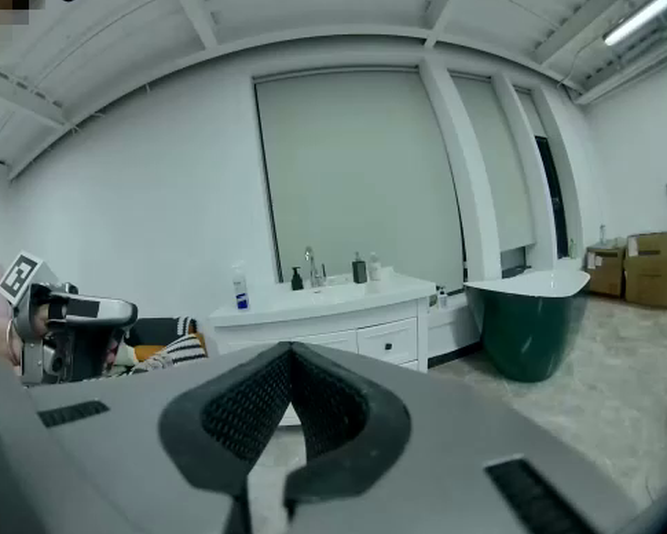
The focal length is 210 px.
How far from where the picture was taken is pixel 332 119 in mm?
1427

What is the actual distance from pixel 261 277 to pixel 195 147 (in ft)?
3.55

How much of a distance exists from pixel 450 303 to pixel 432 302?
14.1 centimetres

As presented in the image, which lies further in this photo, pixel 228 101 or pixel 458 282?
pixel 458 282

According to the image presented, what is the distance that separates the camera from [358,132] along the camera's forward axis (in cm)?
147.1

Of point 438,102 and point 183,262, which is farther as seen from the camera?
point 438,102

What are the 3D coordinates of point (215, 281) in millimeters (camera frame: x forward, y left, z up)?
(1261, 789, -115)

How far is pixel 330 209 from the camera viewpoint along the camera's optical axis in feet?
4.94

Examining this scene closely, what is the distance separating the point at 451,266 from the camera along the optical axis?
1.74 metres

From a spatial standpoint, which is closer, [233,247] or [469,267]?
[233,247]

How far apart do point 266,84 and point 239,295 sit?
175.0cm

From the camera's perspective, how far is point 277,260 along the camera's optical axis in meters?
1.49

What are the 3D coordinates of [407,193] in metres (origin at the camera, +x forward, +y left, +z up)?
(1.590, -0.610, 0.573)

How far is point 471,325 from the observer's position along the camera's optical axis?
1.53 m

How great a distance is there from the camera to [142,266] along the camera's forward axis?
118.0 cm

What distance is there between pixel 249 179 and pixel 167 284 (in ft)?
3.22

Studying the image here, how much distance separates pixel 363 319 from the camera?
92.0cm

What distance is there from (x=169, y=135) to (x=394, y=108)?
1.90 meters

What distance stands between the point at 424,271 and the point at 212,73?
2.43m

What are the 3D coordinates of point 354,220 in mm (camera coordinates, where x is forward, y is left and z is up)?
(1546, -160, 343)

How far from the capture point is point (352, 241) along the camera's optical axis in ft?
5.13
